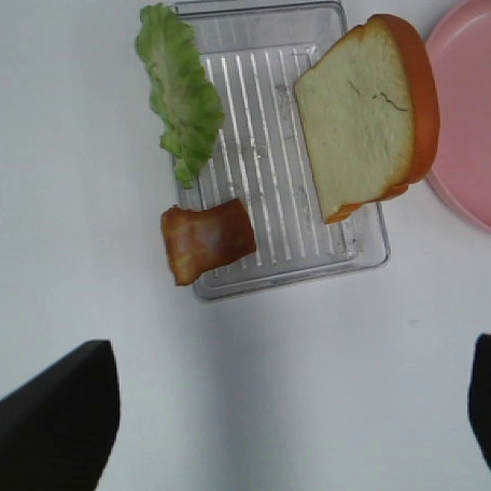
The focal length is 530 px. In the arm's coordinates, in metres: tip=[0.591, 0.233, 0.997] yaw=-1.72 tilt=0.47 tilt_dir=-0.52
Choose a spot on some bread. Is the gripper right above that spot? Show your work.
Bread: at (367, 104)
Spot straight below the gripper: (217, 302)
Error right in the image: about 0.079 m
Error up in the image: about 0.122 m
Image right, in the arm's axes = (cos(yaw), sin(yaw)) = (cos(-1.72), sin(-1.72)) = (-0.149, -0.989)
Image up, in the arm's axes = (-sin(yaw), cos(yaw)) = (0.989, -0.149)
Move = error right * image right + error up * image up = 0.079 * (-0.149, -0.989) + 0.122 * (0.989, -0.149) = (0.109, -0.096) m
Target = tip + move = (0.591, 0.233) + (0.109, -0.096) = (0.700, 0.137) m
Length of the move = sqrt(0.109^2 + (-0.096)^2) = 0.145 m
Lined up (within 0.02 m)? 0.145 >= 0.02, so no
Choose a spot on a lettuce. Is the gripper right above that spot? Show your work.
Lettuce: at (185, 101)
Spot straight below the gripper: (217, 302)
Error right in the image: about -0.026 m
Error up in the image: about 0.142 m
Image right, in the arm's axes = (cos(yaw), sin(yaw)) = (cos(-1.72), sin(-1.72)) = (-0.149, -0.989)
Image up, in the arm's axes = (-sin(yaw), cos(yaw)) = (0.989, -0.149)
Move = error right * image right + error up * image up = -0.026 * (-0.149, -0.989) + 0.142 * (0.989, -0.149) = (0.144, 0.005) m
Target = tip + move = (0.591, 0.233) + (0.144, 0.005) = (0.735, 0.238) m
Length of the move = sqrt(0.144^2 + 0.005^2) = 0.144 m
Lined up (within 0.02 m)? 0.144 >= 0.02, so no
